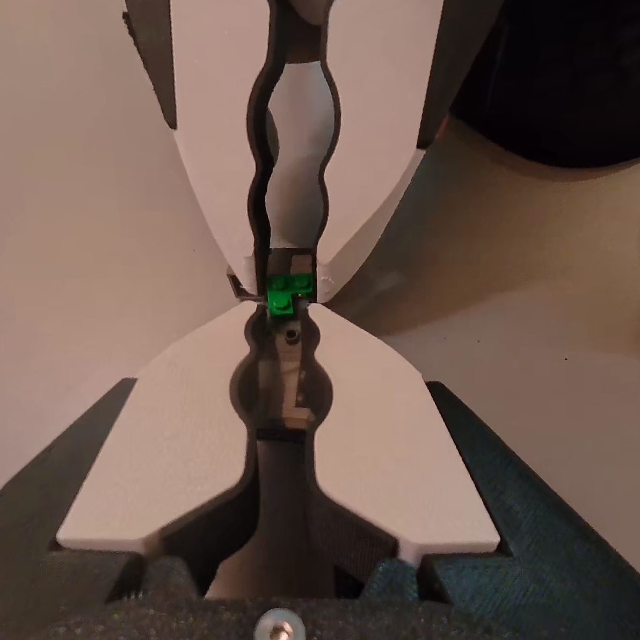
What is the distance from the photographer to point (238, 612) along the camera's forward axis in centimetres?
4.9

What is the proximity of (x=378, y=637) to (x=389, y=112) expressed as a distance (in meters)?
0.113

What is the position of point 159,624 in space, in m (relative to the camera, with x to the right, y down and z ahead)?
(-0.019, 0.035, 0.047)

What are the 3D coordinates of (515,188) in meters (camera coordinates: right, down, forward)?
(0.080, -0.053, 0.190)

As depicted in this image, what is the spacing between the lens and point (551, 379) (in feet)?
0.505

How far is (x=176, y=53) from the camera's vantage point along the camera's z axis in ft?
0.379

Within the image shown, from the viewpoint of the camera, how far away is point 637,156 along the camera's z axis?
0.189 meters

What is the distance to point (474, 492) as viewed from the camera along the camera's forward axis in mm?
72

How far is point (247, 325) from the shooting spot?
112mm

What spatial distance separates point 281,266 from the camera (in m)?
0.159

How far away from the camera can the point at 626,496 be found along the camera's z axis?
0.448 feet

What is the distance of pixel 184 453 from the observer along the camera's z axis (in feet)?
0.241

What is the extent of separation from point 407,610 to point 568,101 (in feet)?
0.655

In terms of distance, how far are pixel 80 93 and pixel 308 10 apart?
17.3cm

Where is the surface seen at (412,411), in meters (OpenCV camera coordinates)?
(0.018, 0.019, 0.088)

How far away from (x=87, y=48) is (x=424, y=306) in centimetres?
25.5

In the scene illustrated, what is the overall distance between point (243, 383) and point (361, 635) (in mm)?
57
